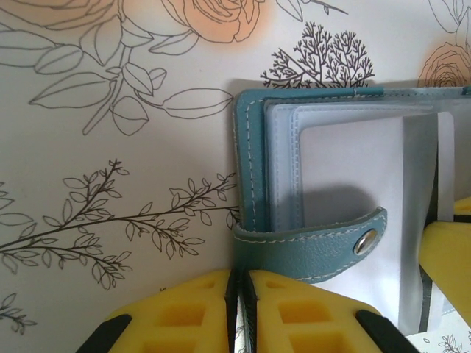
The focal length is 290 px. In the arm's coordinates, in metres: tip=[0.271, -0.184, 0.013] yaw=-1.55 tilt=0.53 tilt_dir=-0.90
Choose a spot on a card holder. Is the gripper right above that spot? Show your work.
Card holder: pixel (291, 240)
Spot straight below the gripper: (243, 281)
Error right in the image ≈ 0.010 m
Error up in the image ≈ 0.016 m
Image right, in the arm's axes = (cos(yaw), sin(yaw)) = (cos(-1.55), sin(-1.55)) = (0.021, -1.000)
Image up, in the arm's axes = (-sin(yaw), cos(yaw)) = (1.000, 0.021)
Move = error right · image right + error up · image up = 0.010 · (0.021, -1.000) + 0.016 · (1.000, 0.021) = (0.016, -0.010) m
Goal = tip + move = (0.271, -0.184) + (0.016, -0.010) = (0.287, -0.194) m
Length of the move = √(0.016² + (-0.010)²) = 0.019 m
Lined up (within 0.02 m)? 0.019 < 0.02, so yes
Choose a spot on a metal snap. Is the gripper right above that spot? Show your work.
Metal snap: pixel (365, 242)
Spot straight below the gripper: (243, 281)
Error right in the image ≈ 0.036 m
Error up in the image ≈ 0.012 m
Image right, in the arm's axes = (cos(yaw), sin(yaw)) = (cos(-1.55), sin(-1.55)) = (0.021, -1.000)
Image up, in the arm's axes = (-sin(yaw), cos(yaw)) = (1.000, 0.021)
Move = error right · image right + error up · image up = 0.036 · (0.021, -1.000) + 0.012 · (1.000, 0.021) = (0.013, -0.036) m
Goal = tip + move = (0.271, -0.184) + (0.013, -0.036) = (0.284, -0.220) m
Length of the move = √(0.013² + (-0.036)²) = 0.038 m
Lined up (within 0.02 m)? 0.038 ≥ 0.02, so no
